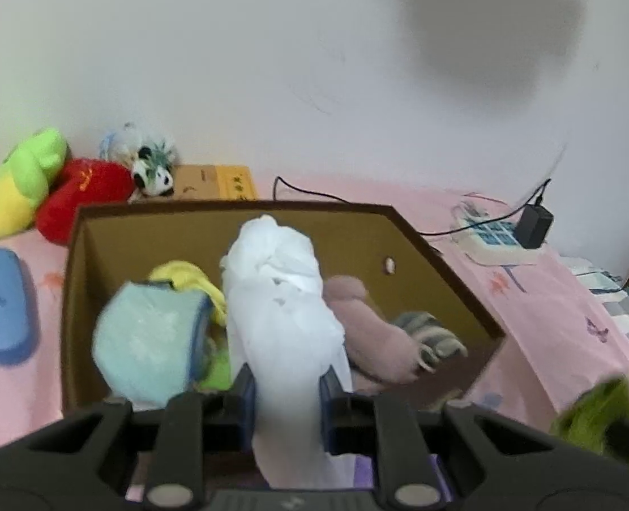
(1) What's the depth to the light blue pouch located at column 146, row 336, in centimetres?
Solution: 26.5 centimetres.
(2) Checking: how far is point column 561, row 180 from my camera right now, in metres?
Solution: 0.910 metres.
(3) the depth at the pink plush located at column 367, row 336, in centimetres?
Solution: 28.8 centimetres.
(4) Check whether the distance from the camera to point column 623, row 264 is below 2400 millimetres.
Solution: Yes.
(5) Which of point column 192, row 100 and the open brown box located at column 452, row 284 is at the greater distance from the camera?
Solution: Point column 192, row 100.
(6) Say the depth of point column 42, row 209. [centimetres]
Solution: 43.1 centimetres.
